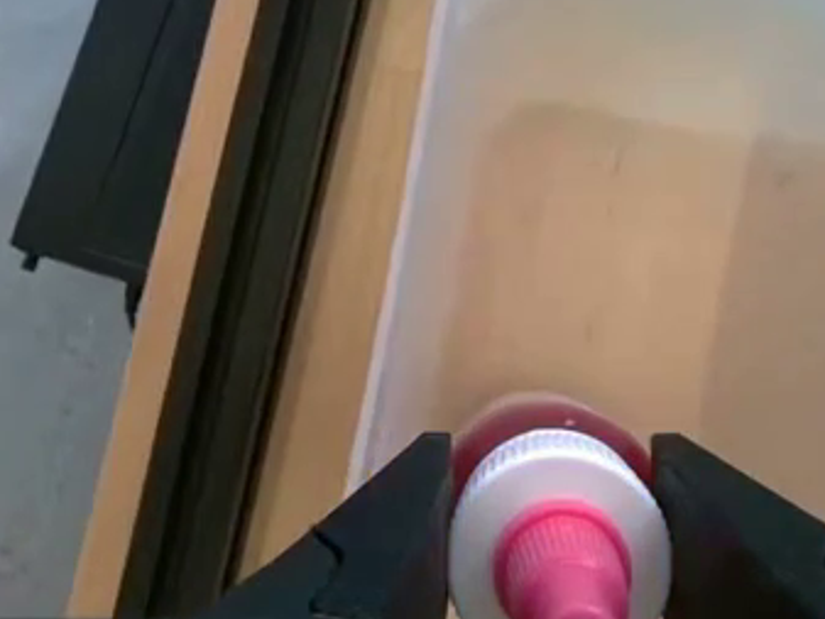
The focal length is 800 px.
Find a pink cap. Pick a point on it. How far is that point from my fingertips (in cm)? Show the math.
Where the fingertips would meet: pixel (546, 469), depth ≈ 11.0 cm
Pink cap: pixel (559, 559), depth ≈ 8.3 cm
Forward = object depth − fingertip depth = 8.3 − 11.0 = -2.7 cm
Right of the fingertips ≈ -0.1 cm
Down from the fingertips ≈ 0.5 cm
Distance = √(forward² + right² + down²) = √((-2.7)² + (-0.1)² + 0.5²) = 2.7 cm
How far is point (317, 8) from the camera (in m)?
0.18
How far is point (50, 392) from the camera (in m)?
1.02
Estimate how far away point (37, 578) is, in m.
1.00
